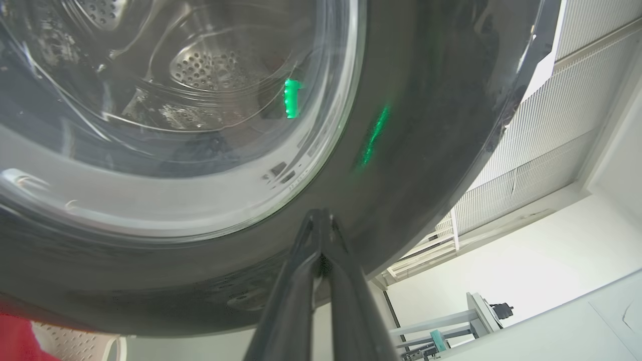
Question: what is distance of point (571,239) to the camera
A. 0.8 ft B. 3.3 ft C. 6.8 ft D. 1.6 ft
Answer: C

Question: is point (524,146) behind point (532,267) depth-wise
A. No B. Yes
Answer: A

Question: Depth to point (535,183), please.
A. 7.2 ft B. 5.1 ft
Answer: A

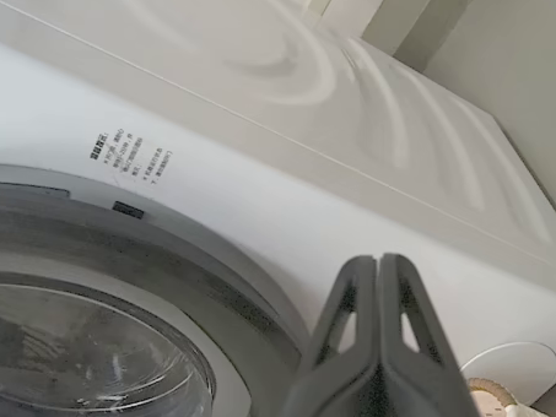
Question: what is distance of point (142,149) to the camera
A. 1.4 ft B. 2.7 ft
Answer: A

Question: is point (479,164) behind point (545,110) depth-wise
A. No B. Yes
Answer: A

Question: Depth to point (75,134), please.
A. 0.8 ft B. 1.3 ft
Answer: B

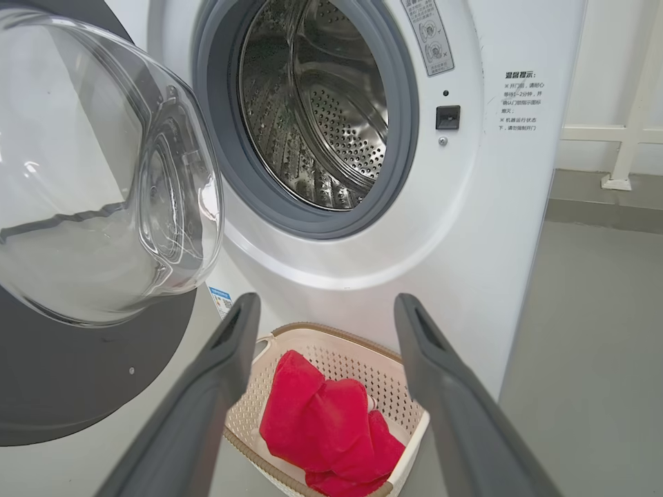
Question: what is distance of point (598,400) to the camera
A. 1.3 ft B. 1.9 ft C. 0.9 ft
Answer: B

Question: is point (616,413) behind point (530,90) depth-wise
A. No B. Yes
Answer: B

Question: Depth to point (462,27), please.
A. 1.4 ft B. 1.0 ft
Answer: B

